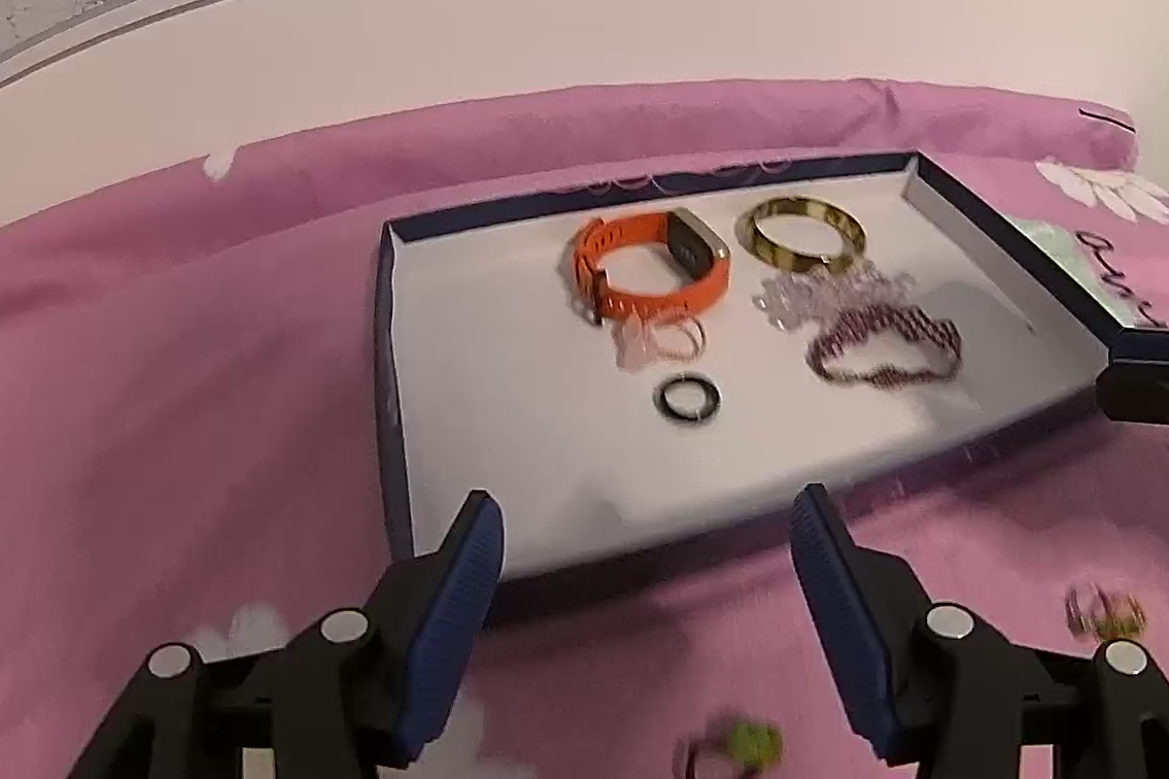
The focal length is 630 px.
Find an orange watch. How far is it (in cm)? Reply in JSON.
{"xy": [692, 244], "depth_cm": 27.5}
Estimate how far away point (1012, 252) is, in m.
0.285
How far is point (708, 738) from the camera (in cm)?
14.1
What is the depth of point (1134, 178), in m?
0.430
